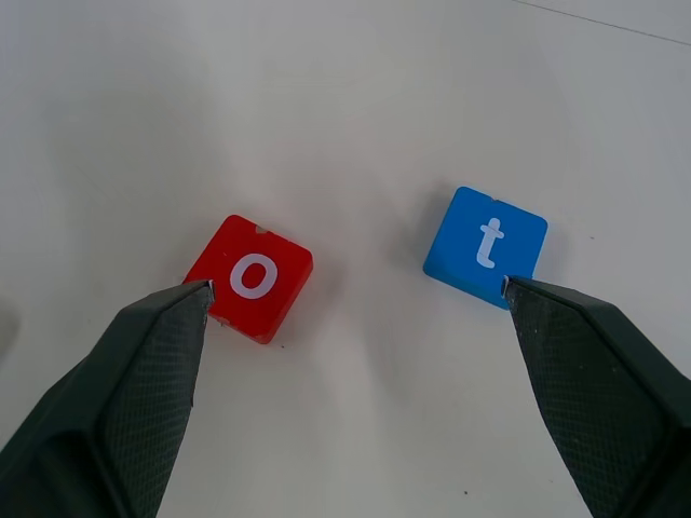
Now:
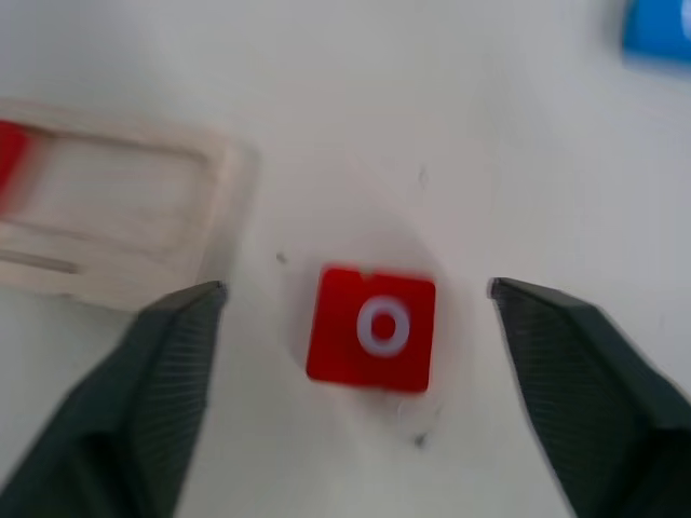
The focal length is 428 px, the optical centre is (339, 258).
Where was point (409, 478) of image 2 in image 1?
out of view
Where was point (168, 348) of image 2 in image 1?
on the gripper
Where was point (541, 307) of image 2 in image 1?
on the gripper
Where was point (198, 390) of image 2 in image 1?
on the gripper
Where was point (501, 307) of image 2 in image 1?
on the gripper
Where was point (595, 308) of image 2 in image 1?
on the gripper
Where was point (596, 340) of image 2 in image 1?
on the gripper
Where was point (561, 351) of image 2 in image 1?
on the gripper
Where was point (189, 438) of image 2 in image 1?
on the gripper
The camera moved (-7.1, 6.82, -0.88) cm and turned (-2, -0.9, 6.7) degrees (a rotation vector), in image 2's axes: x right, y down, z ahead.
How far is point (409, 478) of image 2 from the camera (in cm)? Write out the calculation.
In image 1: out of view, so can't triangulate
Estimated depth ≈ 11.9 cm
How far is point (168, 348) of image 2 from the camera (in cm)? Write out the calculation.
In image 1: it moves with the camera, so can't triangulate
Estimated depth ≈ 6.8 cm
